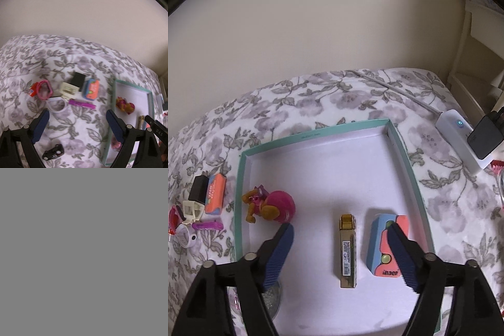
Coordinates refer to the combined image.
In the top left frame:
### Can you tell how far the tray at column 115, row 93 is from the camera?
24.5 centimetres

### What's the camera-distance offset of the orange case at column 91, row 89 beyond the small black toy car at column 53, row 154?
11.5 centimetres

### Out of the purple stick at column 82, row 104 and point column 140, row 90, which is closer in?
The purple stick at column 82, row 104

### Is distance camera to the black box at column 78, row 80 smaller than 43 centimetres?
Yes

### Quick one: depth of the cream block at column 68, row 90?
23.0 centimetres

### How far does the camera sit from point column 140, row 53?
38.4 centimetres

